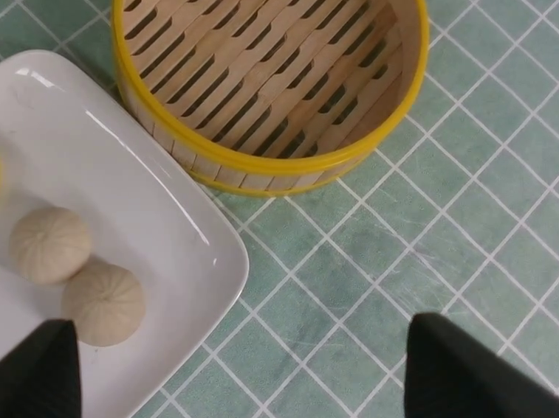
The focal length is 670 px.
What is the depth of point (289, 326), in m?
0.470
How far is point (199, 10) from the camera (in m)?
0.505
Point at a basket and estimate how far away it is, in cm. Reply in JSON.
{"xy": [269, 27], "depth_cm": 51.1}
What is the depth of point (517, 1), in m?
0.577
